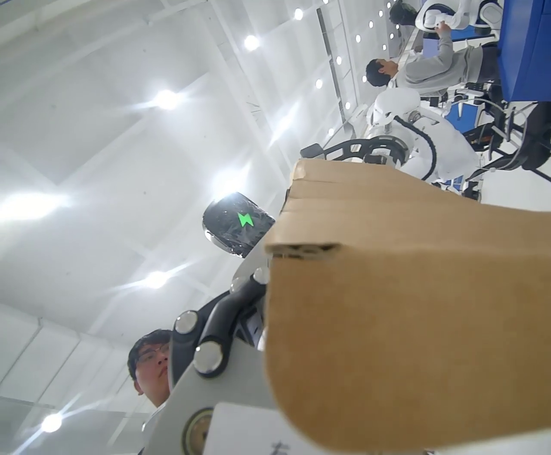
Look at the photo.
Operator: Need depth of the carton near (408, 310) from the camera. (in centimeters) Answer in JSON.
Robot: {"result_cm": 5.0}
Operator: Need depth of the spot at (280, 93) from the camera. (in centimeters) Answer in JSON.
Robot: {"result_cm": 432.1}
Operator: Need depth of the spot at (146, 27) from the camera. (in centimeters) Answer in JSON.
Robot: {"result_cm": 245.6}
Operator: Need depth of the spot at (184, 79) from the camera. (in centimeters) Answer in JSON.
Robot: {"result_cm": 296.7}
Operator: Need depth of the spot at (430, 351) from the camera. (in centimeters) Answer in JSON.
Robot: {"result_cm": 4.6}
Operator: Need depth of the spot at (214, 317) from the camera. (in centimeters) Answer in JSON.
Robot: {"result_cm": 7.0}
